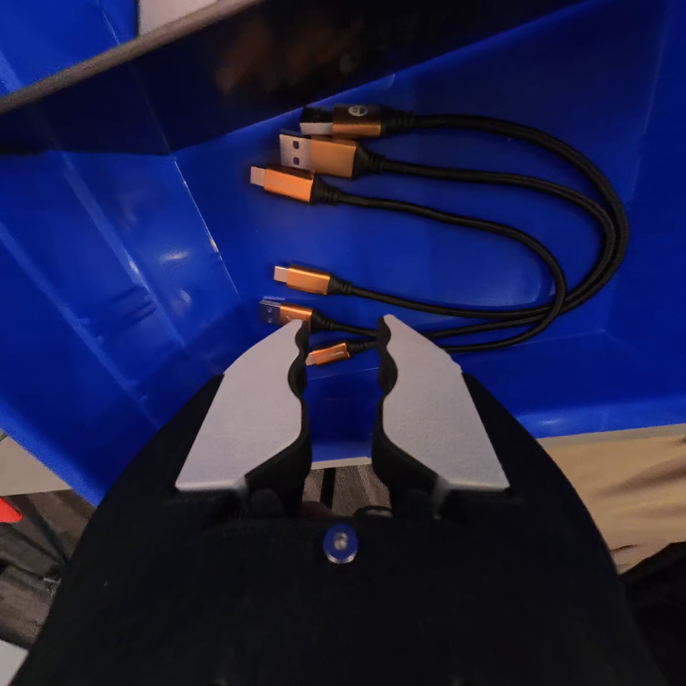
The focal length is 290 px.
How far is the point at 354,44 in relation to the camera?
0.07 meters

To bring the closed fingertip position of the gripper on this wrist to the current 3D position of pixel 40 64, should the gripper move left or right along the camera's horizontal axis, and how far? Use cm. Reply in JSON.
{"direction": "left", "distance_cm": 8.6}

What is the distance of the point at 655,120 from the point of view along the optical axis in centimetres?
10.4

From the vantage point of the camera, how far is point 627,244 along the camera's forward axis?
0.409 feet

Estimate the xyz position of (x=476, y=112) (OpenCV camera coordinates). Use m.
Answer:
(0.051, -0.088, 0.109)

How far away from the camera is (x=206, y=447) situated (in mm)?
69

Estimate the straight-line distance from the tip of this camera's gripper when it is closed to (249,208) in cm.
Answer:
6.9

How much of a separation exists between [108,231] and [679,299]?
0.684 ft

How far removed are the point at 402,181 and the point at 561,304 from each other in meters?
0.09

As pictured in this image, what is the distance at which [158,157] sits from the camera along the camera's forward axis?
0.12 m

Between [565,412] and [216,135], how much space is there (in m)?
0.18

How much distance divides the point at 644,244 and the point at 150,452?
18.9cm

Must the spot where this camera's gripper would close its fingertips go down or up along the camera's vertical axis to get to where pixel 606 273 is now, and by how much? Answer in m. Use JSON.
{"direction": "up", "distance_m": 0.021}

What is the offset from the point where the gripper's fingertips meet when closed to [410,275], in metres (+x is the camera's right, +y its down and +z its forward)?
(0.034, -0.024, 0.002)

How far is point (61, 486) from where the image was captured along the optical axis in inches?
11.72

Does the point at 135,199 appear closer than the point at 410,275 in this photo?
Yes

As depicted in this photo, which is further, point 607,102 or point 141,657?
point 607,102

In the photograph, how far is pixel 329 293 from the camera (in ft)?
0.48

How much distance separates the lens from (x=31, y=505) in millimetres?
1706

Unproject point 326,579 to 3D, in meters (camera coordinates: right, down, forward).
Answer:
(-0.003, 0.037, 0.045)

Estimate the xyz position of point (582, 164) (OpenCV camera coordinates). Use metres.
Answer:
(0.092, -0.068, 0.110)

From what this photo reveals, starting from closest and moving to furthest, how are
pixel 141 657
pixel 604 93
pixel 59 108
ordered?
pixel 141 657
pixel 59 108
pixel 604 93

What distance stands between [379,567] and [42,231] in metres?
0.11

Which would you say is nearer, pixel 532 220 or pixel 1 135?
pixel 1 135

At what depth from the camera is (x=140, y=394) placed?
0.10m

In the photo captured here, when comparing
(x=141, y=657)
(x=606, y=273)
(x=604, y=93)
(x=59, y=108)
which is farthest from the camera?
(x=606, y=273)

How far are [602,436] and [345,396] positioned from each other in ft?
0.58
